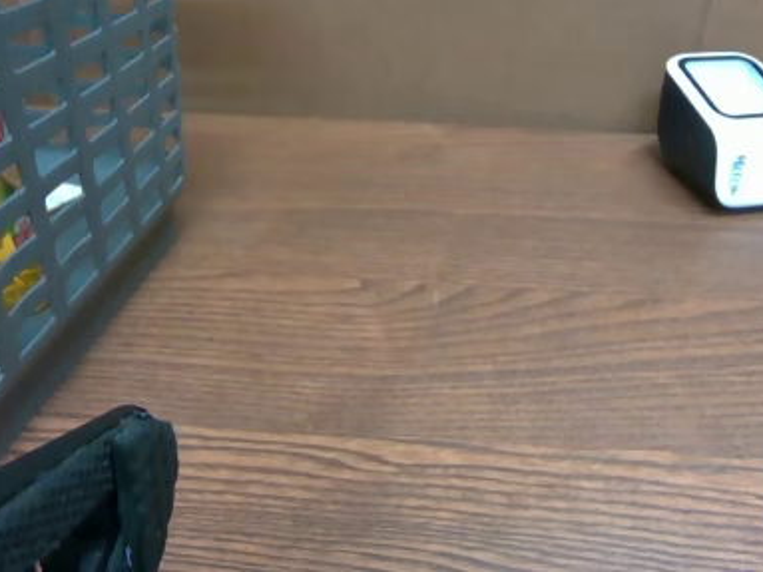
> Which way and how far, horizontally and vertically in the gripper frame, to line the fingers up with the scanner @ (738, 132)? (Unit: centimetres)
right: 19.4 cm; down: 8.0 cm
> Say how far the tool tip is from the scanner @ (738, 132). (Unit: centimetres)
roughly 43.0 cm
